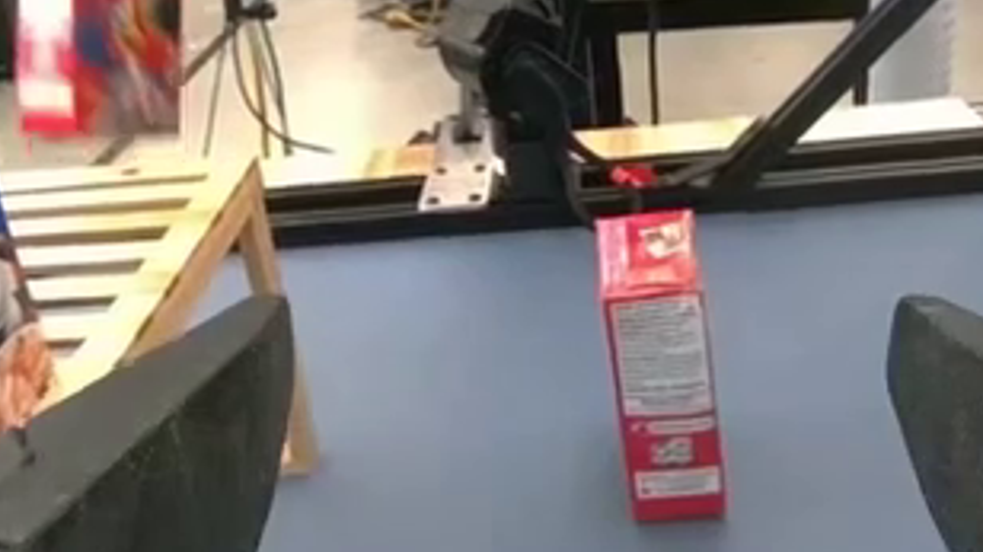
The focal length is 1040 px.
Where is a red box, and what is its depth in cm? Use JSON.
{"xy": [652, 288], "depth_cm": 41.0}
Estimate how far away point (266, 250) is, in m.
0.48
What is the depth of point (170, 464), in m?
0.08
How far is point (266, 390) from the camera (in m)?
0.10
